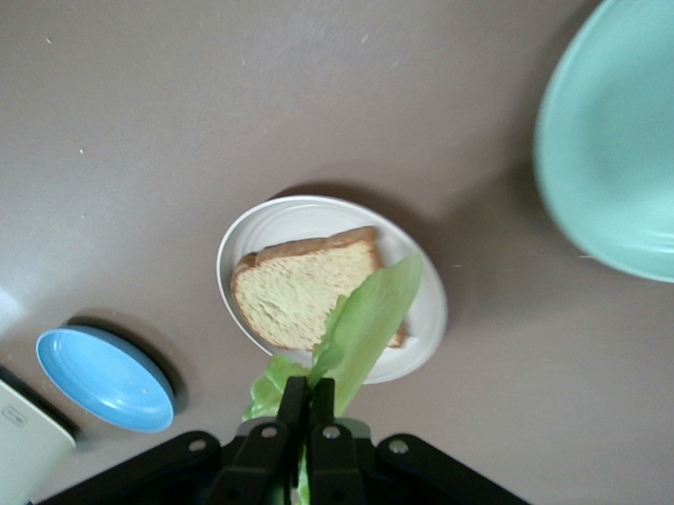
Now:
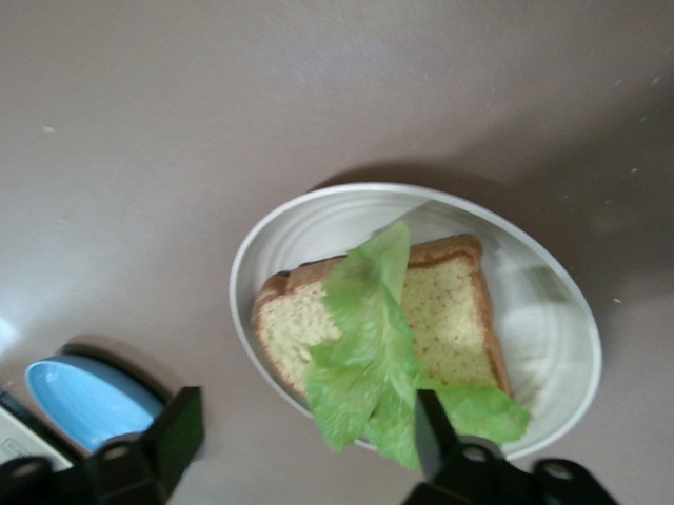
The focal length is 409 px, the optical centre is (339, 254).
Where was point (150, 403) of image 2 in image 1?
[148, 363]
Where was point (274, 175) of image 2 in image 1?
[246, 187]
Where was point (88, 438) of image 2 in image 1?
[87, 399]
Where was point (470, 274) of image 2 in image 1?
[368, 251]
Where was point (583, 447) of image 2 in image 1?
[455, 368]
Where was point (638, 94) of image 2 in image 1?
[450, 150]
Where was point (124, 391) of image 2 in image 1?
[124, 352]
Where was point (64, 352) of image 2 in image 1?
[69, 324]
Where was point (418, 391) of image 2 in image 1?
on the gripper
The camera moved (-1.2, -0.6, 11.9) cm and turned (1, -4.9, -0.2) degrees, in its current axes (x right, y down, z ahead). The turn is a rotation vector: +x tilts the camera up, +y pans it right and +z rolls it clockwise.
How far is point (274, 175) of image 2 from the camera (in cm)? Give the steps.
Same point in image 1: (246, 187)
Lens distortion: small
With the camera's turn undone = (246, 187) rotated by (-1, 4.9, 0.2) degrees = (283, 195)
Shift in y = 195 - 175 = 20 px
Pixels from centre = 195 - 254 = -59 px
Depth = (focal length · move down - pixels from centre · move ahead) / shift = (409 · (-0.6) - (-59) · 11.9) / 20 = (-245.4 - (-702.1)) / 20 = 456.7 / 20 = 22.8 cm
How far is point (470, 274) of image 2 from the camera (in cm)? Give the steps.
Same point in image 1: (368, 251)
Lens distortion: small
With the camera's turn undone = (368, 251) rotated by (-1, 4.9, 0.2) degrees = (403, 258)
Shift in x = 403 - 470 = -67 px
Pixels from centre = 403 - 339 = 64 px
Depth = (focal length · move right - pixels from centre · move ahead) / shift = (409 · (-1.2) - 64 · 11.9) / (-67) = (-490.8 - 761.6) / (-67) = -1252.4 / (-67) = 18.7 cm
